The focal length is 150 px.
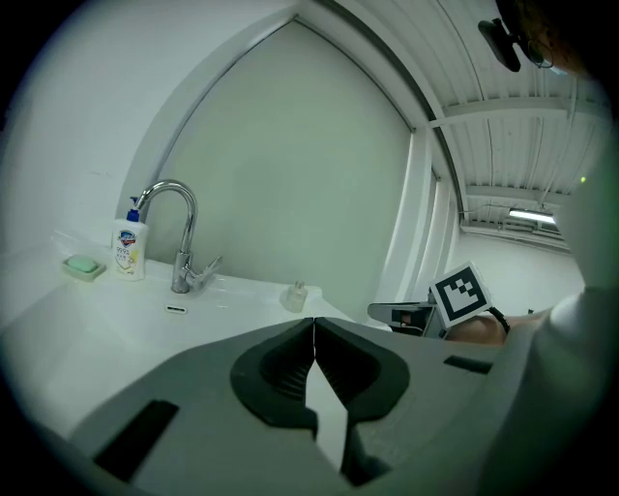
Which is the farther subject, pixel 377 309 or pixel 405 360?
pixel 377 309

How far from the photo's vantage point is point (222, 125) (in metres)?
0.405

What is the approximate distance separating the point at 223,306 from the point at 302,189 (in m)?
0.546

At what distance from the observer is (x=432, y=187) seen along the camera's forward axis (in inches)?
62.84

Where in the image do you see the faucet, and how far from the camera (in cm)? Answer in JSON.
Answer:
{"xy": [181, 272], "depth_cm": 27.6}

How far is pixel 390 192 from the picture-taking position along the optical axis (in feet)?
3.346

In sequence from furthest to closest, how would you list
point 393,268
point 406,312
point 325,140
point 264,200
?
point 393,268 → point 325,140 → point 264,200 → point 406,312

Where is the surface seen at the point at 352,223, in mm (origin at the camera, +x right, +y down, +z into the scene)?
(250, -143, 840)

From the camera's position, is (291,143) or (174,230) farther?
(291,143)

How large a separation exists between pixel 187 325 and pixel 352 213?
86.8 centimetres

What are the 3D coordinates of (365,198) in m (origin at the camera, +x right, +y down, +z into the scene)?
(0.346, -0.312, 0.866)

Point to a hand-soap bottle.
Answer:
(129, 249)

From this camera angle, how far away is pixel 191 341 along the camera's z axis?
0.796 ft

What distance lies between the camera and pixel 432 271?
155.2 cm

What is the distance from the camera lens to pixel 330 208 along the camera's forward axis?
0.734 m

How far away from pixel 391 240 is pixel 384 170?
22.05 inches

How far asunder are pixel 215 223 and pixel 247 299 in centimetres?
29.6

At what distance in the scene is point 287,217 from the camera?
2.034 ft

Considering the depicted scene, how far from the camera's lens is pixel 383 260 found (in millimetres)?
1113
